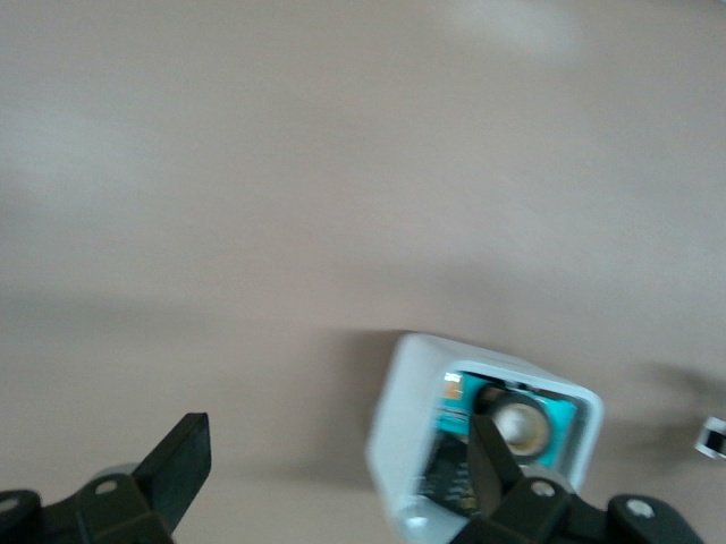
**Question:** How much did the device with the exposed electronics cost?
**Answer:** I can't tell its price from the photo.

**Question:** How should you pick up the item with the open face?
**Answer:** Grip it gently by the outer sides of its white shell, keeping the fingers off the exposed circuit board and the round part.

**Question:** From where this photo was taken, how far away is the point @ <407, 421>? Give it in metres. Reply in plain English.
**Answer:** Its depth is about 0.373 m.

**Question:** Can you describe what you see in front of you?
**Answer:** A pale, smooth surface fills most of the view, with two black gripper fingers reaching in from the bottom edge. Near the right finger is a white, rounded housing with an open face showing a teal circuit board and a round, lens-like part. A small white and black piece is partly visible at the right edge.

